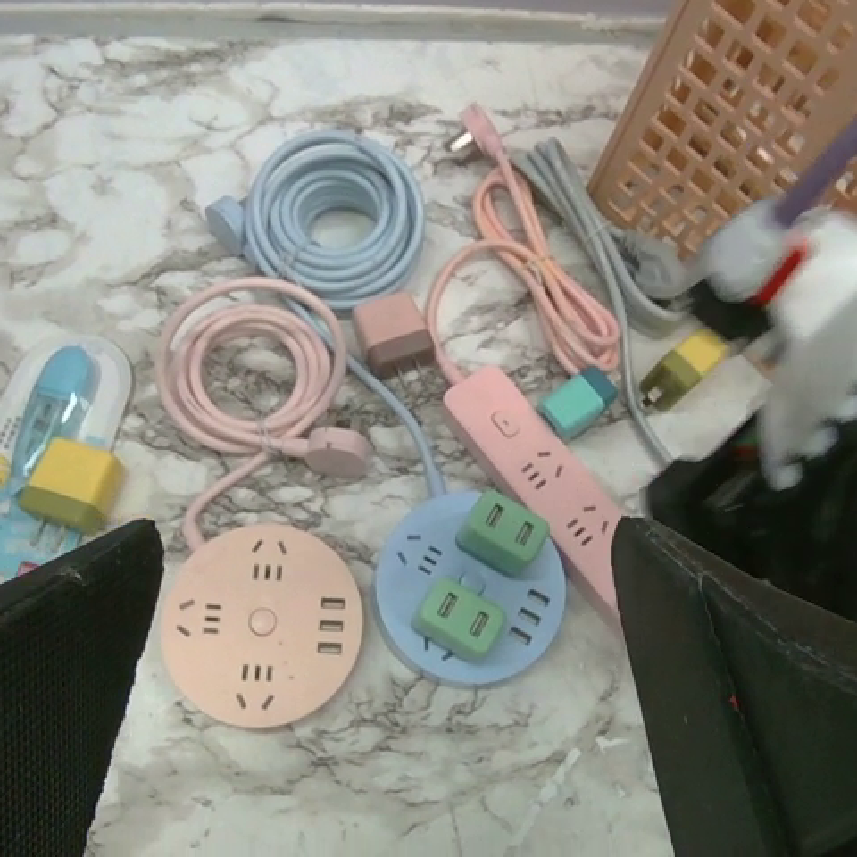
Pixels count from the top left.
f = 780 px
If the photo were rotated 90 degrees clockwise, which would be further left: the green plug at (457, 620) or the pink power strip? the green plug
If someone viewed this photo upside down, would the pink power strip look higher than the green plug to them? no
